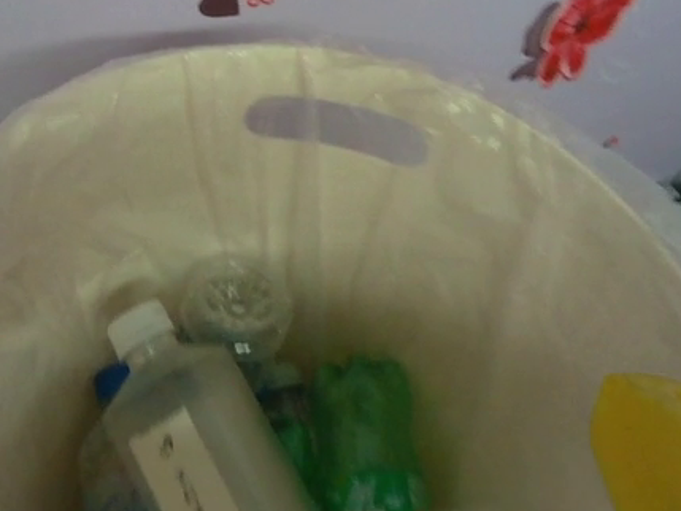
Query: In the camera image, the white cap at (140, 324) is absent from which side of the green bottle at (373, 495): left or right?
Result: right
Query: After a horizontal flip of the picture, would the white cap at (140, 324) sit further to the left or right than the green bottle at (373, 495)?
Result: right
